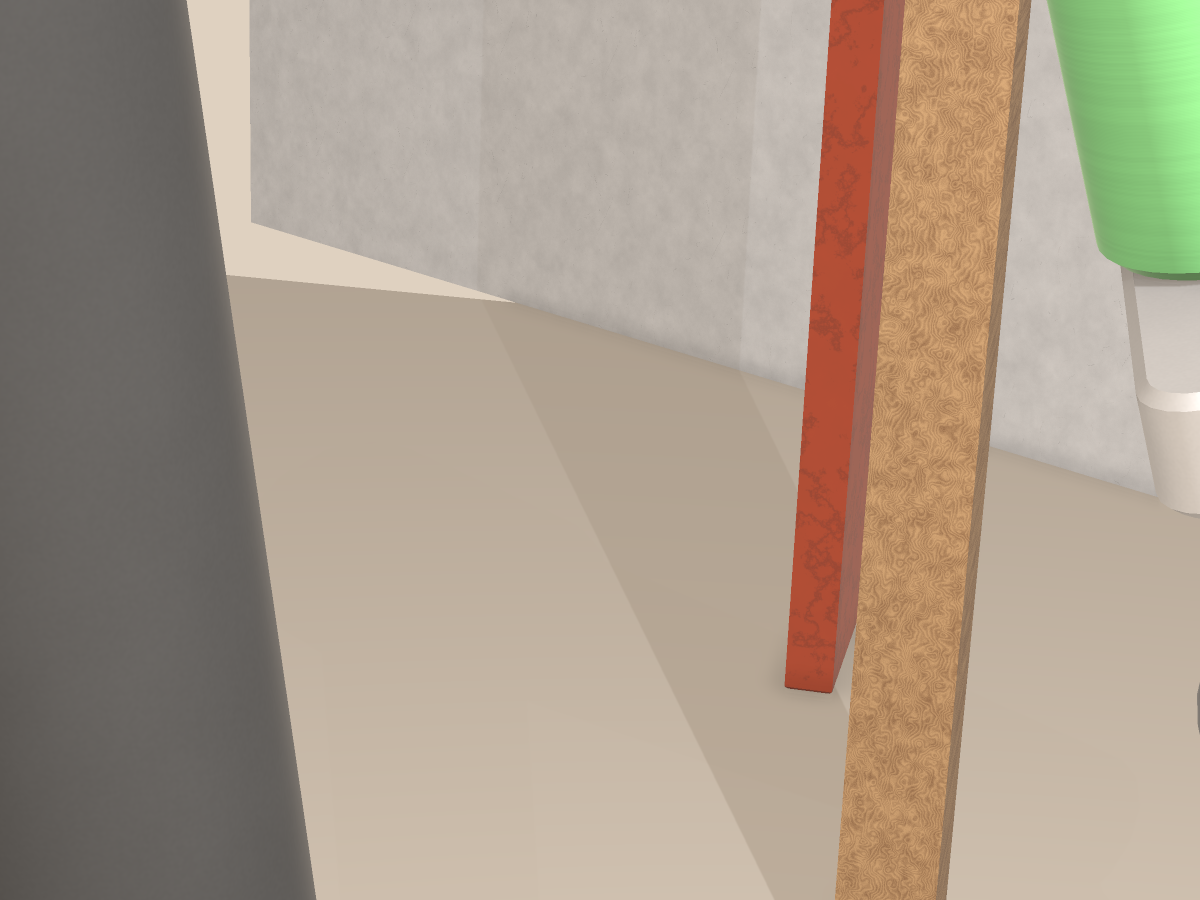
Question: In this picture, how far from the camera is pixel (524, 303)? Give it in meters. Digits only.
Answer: 4.99

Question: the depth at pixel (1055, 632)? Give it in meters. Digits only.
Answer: 3.30

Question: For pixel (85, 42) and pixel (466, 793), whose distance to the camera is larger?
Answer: pixel (466, 793)

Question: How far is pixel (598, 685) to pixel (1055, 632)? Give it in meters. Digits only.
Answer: 0.70

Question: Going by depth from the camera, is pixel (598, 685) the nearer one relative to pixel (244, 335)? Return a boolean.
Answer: true

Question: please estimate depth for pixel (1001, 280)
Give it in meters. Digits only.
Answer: 2.22

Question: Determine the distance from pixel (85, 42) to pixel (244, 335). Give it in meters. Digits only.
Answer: 4.45

